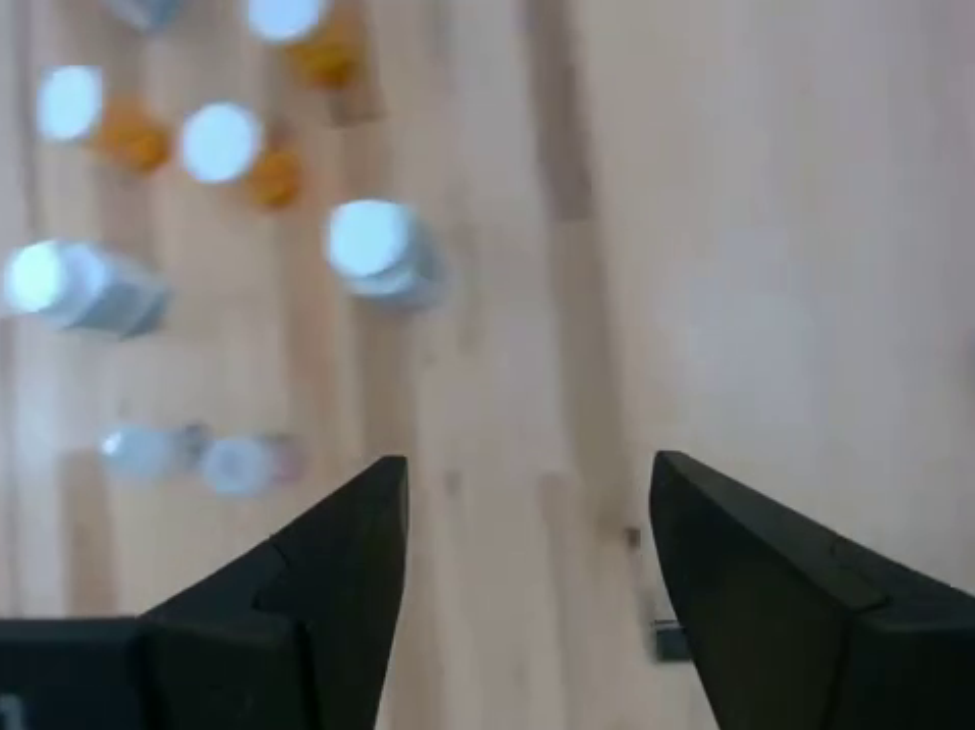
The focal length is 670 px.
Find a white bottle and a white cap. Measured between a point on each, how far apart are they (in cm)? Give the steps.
White bottle: at (74, 284), depth: about 36.6 cm
White cap: at (68, 102), depth: about 38.5 cm
Gap in the image plane: about 11.0 cm
Depth gap = 38.5 - 36.6 = 1.9 cm
Distance = sqrt(gap in the image plane^2 + depth gap^2) = sqrt(11.0^2 + 1.9^2) = 11.2 cm
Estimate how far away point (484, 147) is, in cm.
41.1
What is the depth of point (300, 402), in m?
0.42
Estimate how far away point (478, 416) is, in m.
0.40
